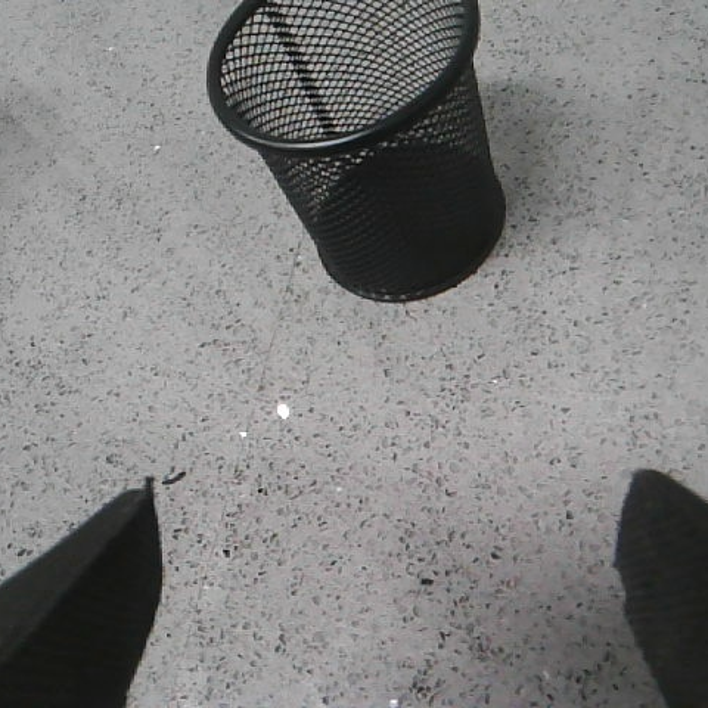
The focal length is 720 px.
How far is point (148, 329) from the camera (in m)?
0.317
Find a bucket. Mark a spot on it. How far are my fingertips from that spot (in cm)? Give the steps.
Where the fingertips would meet: pixel (396, 534), depth ≈ 11.7 cm
Bucket: pixel (357, 146), depth ≈ 20.7 cm
Forward = object depth - fingertip depth = 20.7 - 11.7 = 9.0 cm
Right of the fingertips ≈ -1.1 cm
Down from the fingertips ≈ -8.7 cm
Distance = √(forward² + right² + down²) = √(9.0² + (-1.1)² + (-8.7)²) = 12.6 cm
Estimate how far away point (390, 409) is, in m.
0.270
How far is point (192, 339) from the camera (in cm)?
30.8
